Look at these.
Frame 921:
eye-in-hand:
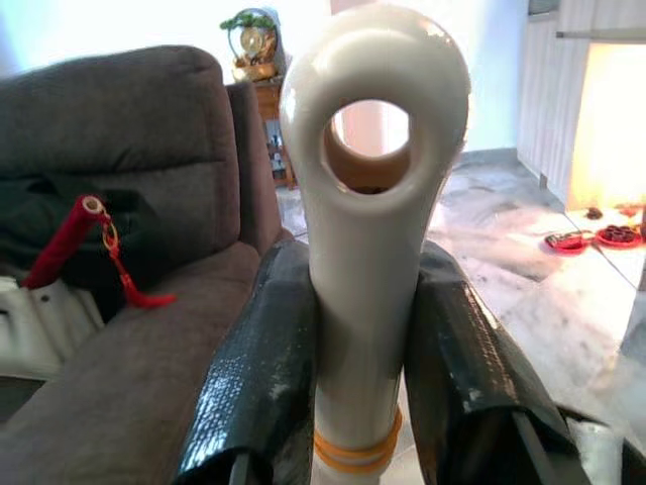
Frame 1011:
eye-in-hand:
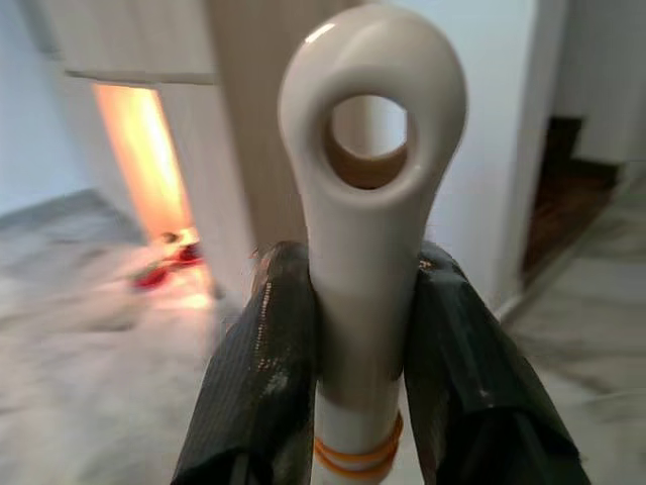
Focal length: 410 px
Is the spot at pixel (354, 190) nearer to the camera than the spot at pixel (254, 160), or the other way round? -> When the spot at pixel (254, 160) and the spot at pixel (354, 190) are compared by distance to the camera, the closer is the spot at pixel (354, 190).
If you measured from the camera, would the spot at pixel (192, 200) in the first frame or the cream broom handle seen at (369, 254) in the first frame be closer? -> Depth-wise, of the spot at pixel (192, 200) in the first frame and the cream broom handle seen at (369, 254) in the first frame, the nearer is the cream broom handle seen at (369, 254) in the first frame.
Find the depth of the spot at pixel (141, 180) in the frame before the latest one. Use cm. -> The range from the camera to the spot at pixel (141, 180) in the frame before the latest one is 85.0 cm.
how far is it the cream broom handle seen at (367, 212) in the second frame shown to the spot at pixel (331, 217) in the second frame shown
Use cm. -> The estimated distance from the spot at pixel (331, 217) in the second frame shown to the cream broom handle seen at (367, 212) in the second frame shown is 0.6 cm.
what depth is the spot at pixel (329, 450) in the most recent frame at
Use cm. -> Relative to the camera, the spot at pixel (329, 450) in the most recent frame sits at a depth of 9.5 cm.
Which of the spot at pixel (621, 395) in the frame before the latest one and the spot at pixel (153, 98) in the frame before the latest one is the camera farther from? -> Comparing the spot at pixel (153, 98) in the frame before the latest one and the spot at pixel (621, 395) in the frame before the latest one, the more distant object is the spot at pixel (621, 395) in the frame before the latest one.
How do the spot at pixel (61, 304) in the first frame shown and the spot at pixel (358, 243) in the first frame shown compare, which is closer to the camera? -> Of the spot at pixel (61, 304) in the first frame shown and the spot at pixel (358, 243) in the first frame shown, the lower depth value goes to the spot at pixel (358, 243) in the first frame shown.
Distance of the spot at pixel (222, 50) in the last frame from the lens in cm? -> The z-distance from the camera to the spot at pixel (222, 50) in the last frame is 83.5 cm.
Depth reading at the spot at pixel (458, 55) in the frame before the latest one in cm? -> The spot at pixel (458, 55) in the frame before the latest one appears at a camera distance of 7.3 cm.
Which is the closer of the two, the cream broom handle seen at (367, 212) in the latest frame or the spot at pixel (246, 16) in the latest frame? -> Depth-wise, of the cream broom handle seen at (367, 212) in the latest frame and the spot at pixel (246, 16) in the latest frame, the nearer is the cream broom handle seen at (367, 212) in the latest frame.
